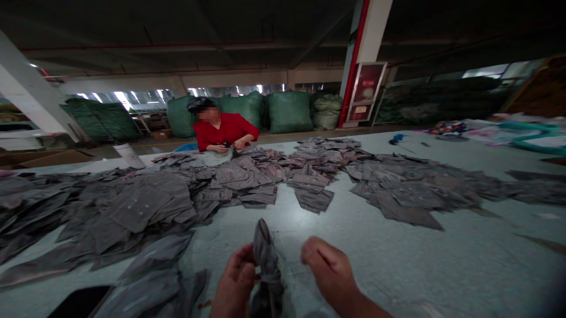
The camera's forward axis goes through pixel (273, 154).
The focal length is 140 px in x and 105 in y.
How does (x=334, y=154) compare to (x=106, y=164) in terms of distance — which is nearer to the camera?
(x=334, y=154)

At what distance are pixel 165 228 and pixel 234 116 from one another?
42.25 inches

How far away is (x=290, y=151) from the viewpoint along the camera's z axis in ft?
3.35

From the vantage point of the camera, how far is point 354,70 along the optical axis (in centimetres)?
360.2

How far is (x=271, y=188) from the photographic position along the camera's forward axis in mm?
569

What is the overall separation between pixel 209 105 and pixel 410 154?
1483mm

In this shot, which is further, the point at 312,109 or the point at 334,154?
the point at 312,109

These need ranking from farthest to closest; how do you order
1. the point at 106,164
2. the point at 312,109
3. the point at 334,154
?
the point at 312,109, the point at 106,164, the point at 334,154

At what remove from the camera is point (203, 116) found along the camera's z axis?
3.481ft

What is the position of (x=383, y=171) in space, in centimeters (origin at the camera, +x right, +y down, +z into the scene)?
(50.6, 10.4, 62.3)

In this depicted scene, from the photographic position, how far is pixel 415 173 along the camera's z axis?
1.854 feet

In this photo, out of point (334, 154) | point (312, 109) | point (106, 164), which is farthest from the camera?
point (312, 109)

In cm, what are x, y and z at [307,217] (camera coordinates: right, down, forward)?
(10.9, 26.5, 43.3)

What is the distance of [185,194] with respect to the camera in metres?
0.43

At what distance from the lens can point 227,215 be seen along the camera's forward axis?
0.45 metres

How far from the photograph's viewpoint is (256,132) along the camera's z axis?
3.957 ft

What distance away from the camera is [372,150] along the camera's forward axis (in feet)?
2.96

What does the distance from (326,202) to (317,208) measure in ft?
0.16

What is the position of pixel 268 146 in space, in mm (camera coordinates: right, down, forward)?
(-40, -89, 1150)

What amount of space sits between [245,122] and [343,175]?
0.97 metres

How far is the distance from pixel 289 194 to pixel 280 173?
0.15 m

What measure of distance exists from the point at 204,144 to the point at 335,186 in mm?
1031
